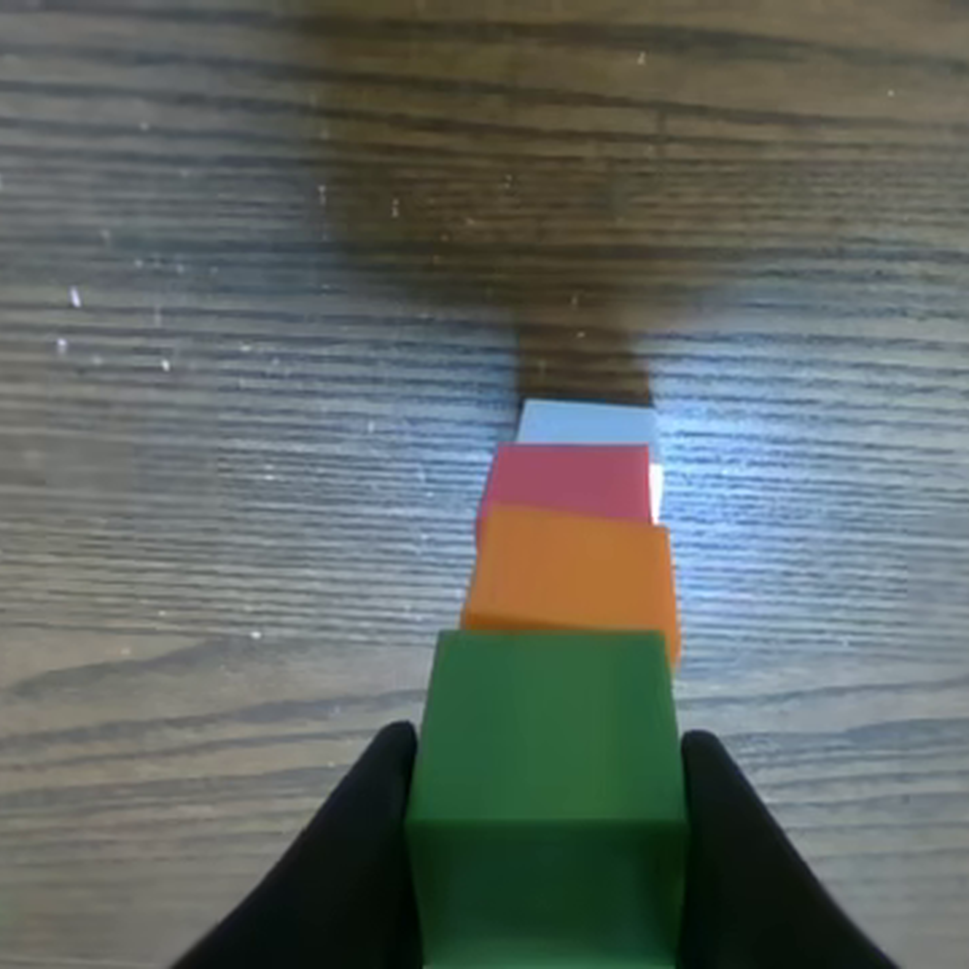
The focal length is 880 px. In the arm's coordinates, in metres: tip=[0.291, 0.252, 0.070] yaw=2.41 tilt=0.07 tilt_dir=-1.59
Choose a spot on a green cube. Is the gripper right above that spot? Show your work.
Green cube: at (547, 811)
Going straight down, the gripper lands at: (561, 764)
Error right in the picture ≈ -0.001 m
Error up in the picture ≈ 0.011 m (measured parallel to the ground, though from here the point appears below the landing spot)
Picture right, in the arm's axes = (cos(yaw), sin(yaw)) = (cos(2.41), sin(2.41)) = (-0.744, 0.668)
Picture up, in the arm's axes = (-sin(yaw), cos(yaw)) = (-0.668, -0.744)
Move = error right × picture right + error up × picture up = -0.001 × (-0.744, 0.668) + 0.011 × (-0.668, -0.744) = (-0.007, -0.009) m
Target = tip + move = (0.291, 0.252) + (-0.007, -0.009) = (0.284, 0.243) m
Length of the move = √((-0.007)² + (-0.009)²) = 0.011 m
Lined up (within 0.02 m)? 0.011 < 0.02, so yes
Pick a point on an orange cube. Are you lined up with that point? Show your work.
Orange cube: at (571, 574)
Going straight down, the gripper lands at: (561, 764)
Error right in the picture ≈ 0.000 m
Error up in the picture ≈ 0.012 m
Picture right, in the arm's axes = (cos(yaw), sin(yaw)) = (cos(2.41), sin(2.41)) = (-0.744, 0.668)
Picture up, in the arm's axes = (-sin(yaw), cos(yaw)) = (-0.668, -0.744)
Move = error right × picture right + error up × picture up = 0.000 × (-0.744, 0.668) + 0.012 × (-0.668, -0.744) = (-0.008, -0.009) m
Target = tip + move = (0.291, 0.252) + (-0.008, -0.009) = (0.283, 0.243) m
Length of the move = √((-0.008)² + (-0.009)²) = 0.012 m
Lined up (within 0.02 m)? 0.012 < 0.02, so yes
